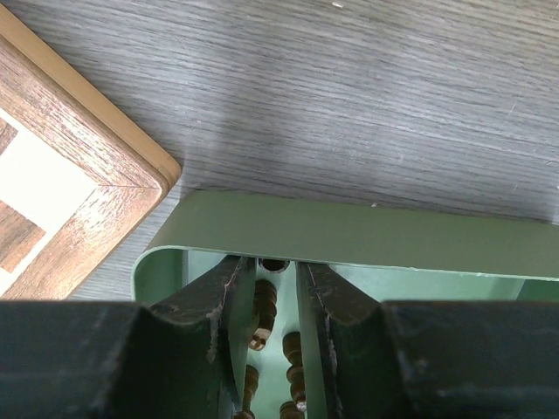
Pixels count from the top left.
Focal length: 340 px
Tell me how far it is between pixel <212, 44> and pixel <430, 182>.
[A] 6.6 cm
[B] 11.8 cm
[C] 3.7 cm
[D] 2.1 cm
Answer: B
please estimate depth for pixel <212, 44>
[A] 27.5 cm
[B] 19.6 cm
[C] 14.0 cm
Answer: C
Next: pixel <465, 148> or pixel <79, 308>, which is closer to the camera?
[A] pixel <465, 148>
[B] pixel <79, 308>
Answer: B
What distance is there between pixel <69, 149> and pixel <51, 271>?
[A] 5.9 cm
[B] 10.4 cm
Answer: A
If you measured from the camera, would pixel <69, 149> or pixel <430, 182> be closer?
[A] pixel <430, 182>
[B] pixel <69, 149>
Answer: B
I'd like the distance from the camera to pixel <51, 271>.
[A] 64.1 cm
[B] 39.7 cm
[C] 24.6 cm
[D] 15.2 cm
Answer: D
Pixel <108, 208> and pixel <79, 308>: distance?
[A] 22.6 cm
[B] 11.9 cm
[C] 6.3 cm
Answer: B
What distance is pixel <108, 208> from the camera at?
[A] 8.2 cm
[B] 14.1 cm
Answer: B
